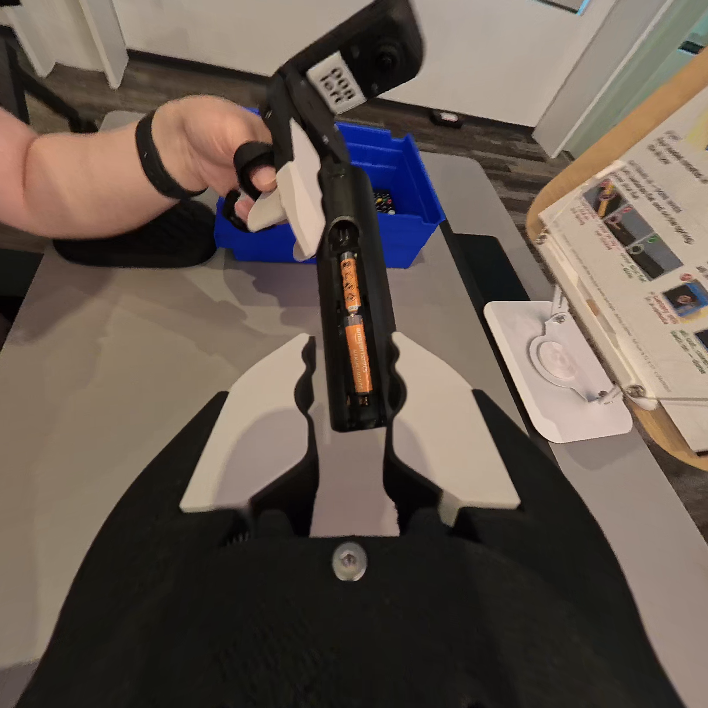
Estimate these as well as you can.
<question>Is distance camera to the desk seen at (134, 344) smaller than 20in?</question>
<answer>yep</answer>
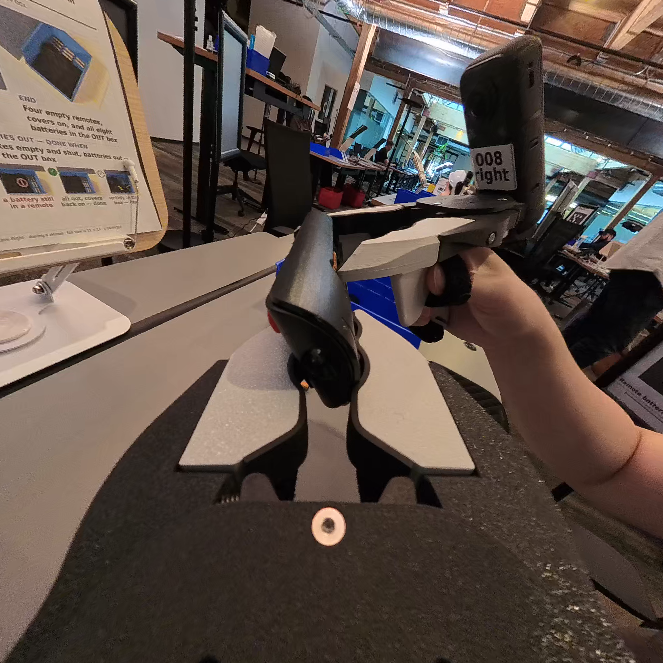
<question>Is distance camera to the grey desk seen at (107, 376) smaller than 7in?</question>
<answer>nope</answer>
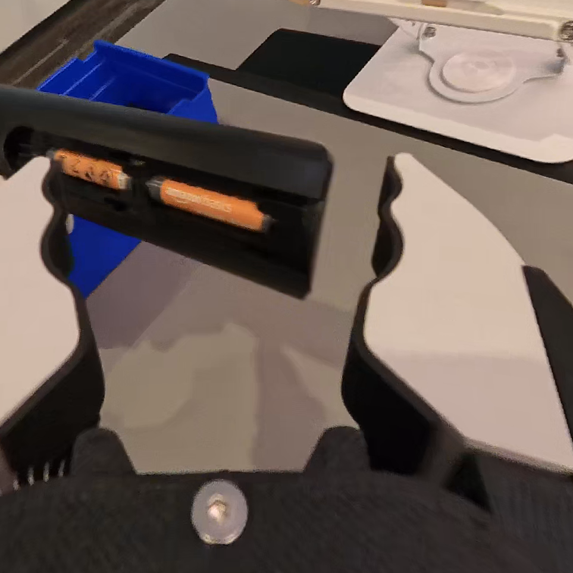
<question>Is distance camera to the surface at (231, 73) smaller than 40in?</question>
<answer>yep</answer>
